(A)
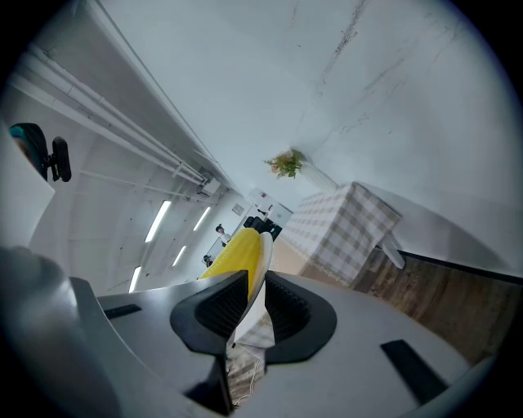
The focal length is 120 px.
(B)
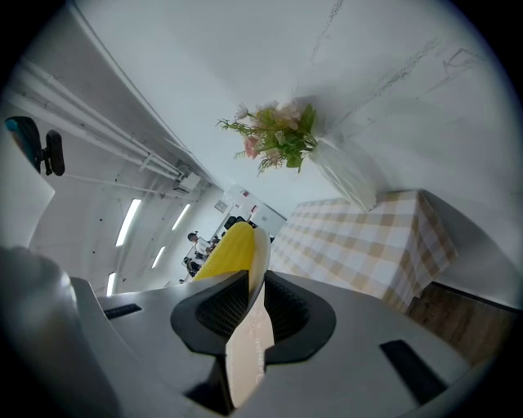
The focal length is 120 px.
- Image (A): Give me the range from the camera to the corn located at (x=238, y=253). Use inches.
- Approx. 4.8 inches
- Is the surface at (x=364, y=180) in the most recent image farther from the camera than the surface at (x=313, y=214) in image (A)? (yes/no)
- No
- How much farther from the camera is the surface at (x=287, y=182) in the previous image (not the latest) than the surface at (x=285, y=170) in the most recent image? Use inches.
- 19.7 inches
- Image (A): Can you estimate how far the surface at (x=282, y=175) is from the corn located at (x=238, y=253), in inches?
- Approx. 21.5 inches
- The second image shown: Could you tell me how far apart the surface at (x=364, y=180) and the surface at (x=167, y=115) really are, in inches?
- Approx. 50.9 inches
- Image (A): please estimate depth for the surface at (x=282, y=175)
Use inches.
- Approx. 23.7 inches
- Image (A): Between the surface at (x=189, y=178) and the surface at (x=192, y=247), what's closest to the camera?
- The surface at (x=189, y=178)
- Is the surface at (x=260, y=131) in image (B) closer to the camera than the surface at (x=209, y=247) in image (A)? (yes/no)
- Yes
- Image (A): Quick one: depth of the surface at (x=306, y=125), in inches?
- Approx. 14.9 inches
